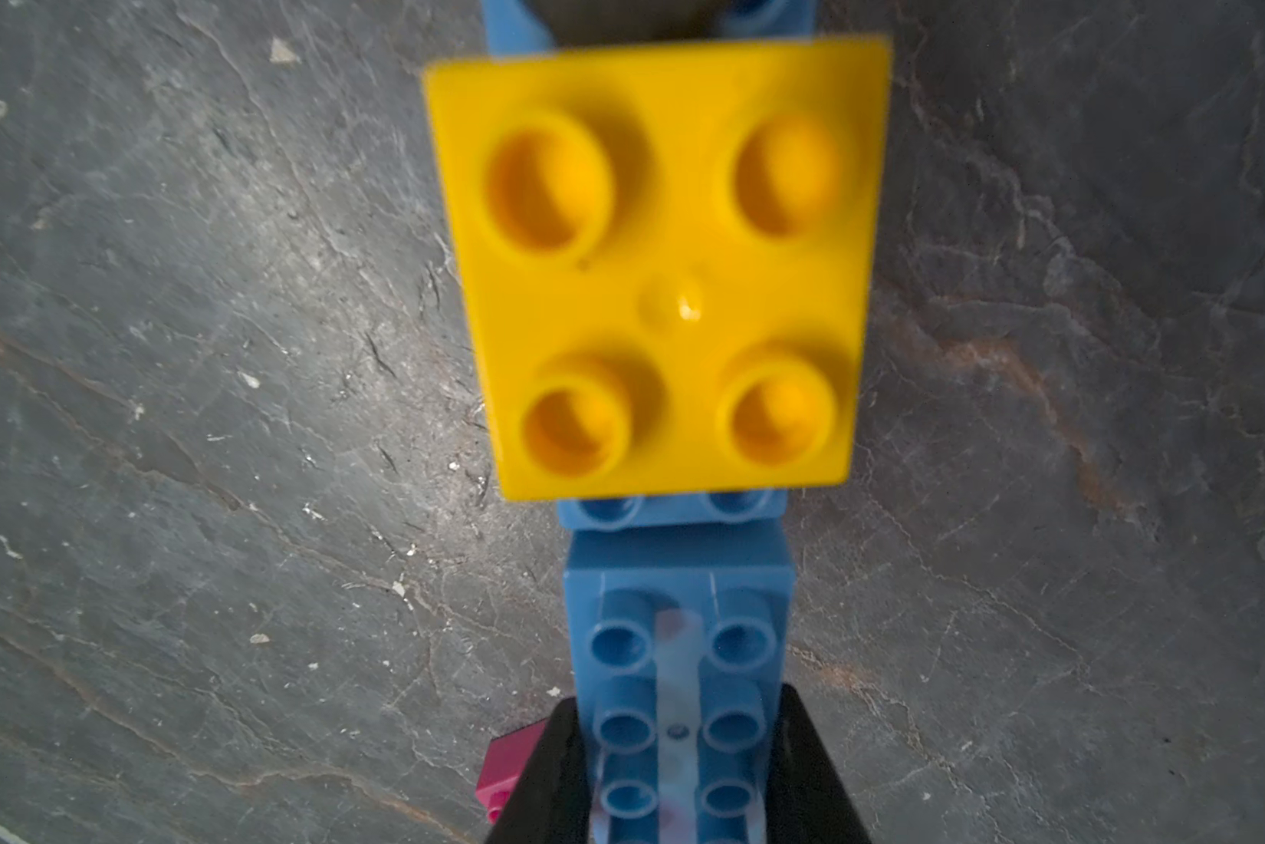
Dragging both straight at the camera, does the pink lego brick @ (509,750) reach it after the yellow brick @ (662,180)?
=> yes
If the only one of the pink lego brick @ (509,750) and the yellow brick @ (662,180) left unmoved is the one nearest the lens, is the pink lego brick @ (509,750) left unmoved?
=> no
